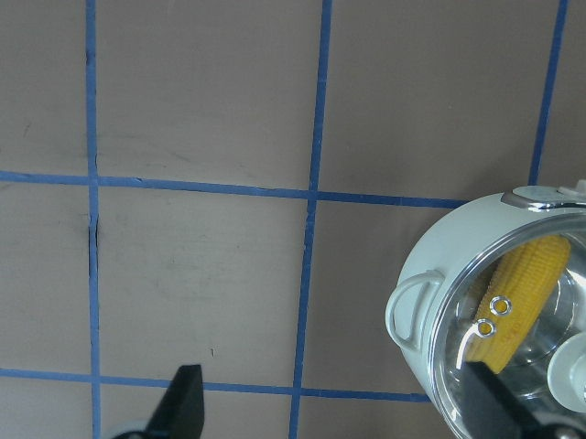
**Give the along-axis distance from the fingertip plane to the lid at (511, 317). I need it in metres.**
~0.231 m

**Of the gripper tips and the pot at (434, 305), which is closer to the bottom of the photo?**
The gripper tips

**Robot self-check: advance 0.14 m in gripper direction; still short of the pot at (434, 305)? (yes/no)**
Yes

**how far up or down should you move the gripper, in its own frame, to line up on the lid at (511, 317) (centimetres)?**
Down by 5.8 cm

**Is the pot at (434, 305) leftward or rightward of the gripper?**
Right

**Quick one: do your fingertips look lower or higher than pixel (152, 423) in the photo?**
Higher

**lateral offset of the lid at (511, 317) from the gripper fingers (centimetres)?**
Right by 19.0 cm

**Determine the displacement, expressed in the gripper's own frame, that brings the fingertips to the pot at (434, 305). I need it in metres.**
Right by 0.103 m, down by 0.033 m, forward by 0.188 m

